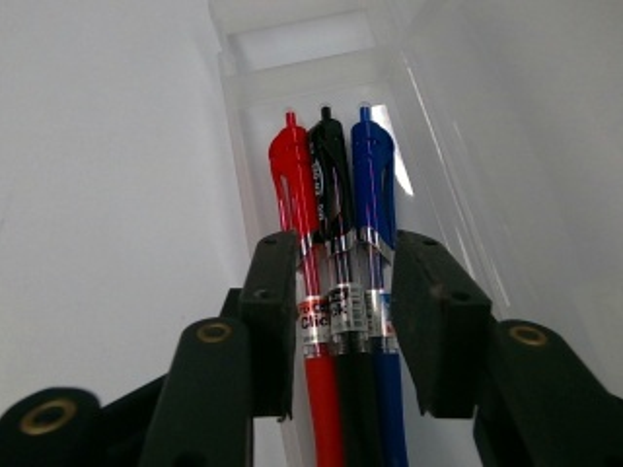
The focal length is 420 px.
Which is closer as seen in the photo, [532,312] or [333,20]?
[532,312]

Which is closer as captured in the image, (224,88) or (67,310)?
(67,310)

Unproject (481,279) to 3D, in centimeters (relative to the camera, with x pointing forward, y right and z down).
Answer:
(15.4, 6.2, 1.7)

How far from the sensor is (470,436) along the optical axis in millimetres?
138

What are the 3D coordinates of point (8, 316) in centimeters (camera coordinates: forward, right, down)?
(15.4, -11.3, 3.1)

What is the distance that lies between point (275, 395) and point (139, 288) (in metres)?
0.10

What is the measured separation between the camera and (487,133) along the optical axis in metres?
0.17

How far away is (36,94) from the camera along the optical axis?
0.611 ft

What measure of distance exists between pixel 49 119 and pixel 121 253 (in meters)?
0.07

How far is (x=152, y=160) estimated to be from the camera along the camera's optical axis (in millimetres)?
174

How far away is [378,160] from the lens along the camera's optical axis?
0.16 metres

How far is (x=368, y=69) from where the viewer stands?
7.29 inches

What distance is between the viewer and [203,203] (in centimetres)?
16.7

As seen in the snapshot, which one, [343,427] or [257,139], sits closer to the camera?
[343,427]

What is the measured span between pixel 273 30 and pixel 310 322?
136 millimetres

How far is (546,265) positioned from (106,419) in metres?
0.15

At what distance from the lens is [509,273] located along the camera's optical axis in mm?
155

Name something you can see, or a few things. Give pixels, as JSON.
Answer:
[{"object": "clear case", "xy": [300, 78]}]
